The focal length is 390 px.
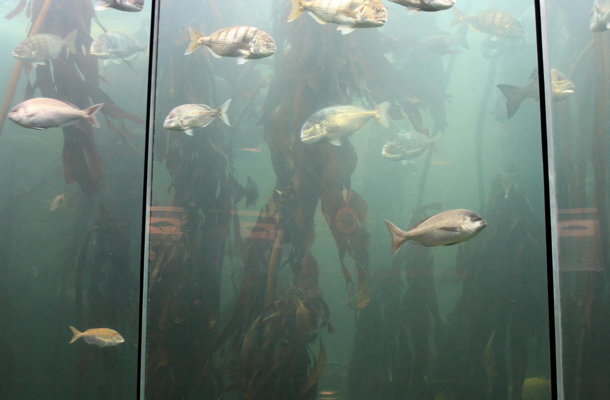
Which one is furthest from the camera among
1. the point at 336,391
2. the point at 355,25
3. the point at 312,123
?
the point at 336,391

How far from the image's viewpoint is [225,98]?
7.28m

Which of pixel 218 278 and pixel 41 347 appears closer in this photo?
pixel 218 278

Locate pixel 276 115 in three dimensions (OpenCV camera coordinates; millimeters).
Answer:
(-340, -1054, 4783)

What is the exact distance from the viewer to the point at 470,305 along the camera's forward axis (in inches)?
211

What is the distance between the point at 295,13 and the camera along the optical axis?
2.62m

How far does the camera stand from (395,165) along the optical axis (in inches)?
497

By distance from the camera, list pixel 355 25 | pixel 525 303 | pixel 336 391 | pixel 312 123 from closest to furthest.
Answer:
1. pixel 355 25
2. pixel 312 123
3. pixel 525 303
4. pixel 336 391

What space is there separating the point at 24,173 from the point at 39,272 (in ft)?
32.1

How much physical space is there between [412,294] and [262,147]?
4241mm

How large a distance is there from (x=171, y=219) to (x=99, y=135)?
17.6ft

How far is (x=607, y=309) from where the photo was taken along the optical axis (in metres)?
4.03

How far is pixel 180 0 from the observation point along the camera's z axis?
7201mm

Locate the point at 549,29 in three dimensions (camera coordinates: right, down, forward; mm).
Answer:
(4480, -3131, 6878)

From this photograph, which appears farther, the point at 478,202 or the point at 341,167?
the point at 478,202

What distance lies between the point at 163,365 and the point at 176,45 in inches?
167

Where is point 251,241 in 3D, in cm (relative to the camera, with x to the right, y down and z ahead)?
(-65, 49, 486)

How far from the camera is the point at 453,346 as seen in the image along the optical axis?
24.3 ft

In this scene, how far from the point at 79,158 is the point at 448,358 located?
7.71m

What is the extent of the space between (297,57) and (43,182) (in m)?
5.11

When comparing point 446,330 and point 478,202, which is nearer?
point 446,330

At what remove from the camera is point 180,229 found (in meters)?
4.82

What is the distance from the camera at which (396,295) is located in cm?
770
